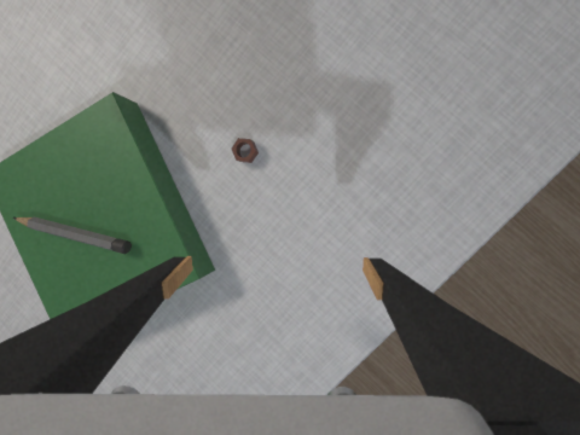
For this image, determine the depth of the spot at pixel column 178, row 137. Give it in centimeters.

22.3 centimeters

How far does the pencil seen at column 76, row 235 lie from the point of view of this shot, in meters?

0.204 meters

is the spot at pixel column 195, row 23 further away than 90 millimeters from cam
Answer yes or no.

yes

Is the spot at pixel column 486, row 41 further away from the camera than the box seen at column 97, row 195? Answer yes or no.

no

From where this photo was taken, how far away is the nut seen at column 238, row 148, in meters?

0.211 meters

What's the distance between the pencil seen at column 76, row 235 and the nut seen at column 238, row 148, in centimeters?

12.8 centimeters

